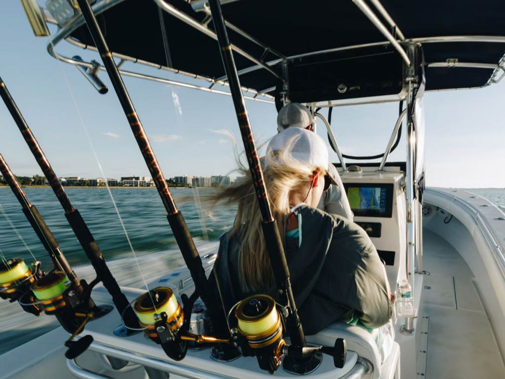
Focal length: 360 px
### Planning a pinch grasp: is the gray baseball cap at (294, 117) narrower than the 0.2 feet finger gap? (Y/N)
N

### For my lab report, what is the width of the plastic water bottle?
Around 0.2 feet

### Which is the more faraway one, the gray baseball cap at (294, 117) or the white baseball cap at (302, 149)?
The gray baseball cap

